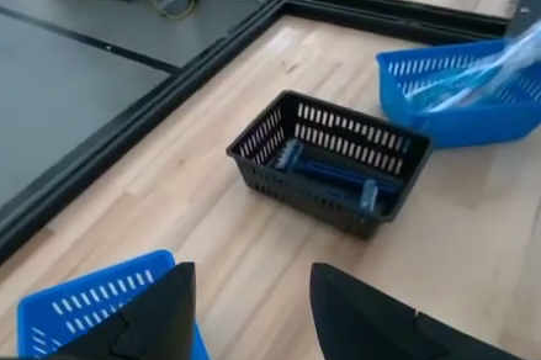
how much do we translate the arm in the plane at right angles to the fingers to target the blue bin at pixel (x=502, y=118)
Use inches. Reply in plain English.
Needs 10.3 inches right and 0.5 inches up to point at the blue bin at pixel (x=502, y=118).

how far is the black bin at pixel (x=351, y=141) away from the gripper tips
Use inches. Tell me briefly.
roughly 12.9 inches

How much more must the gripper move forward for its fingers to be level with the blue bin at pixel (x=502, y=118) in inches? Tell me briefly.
Roughly 11.5 inches.

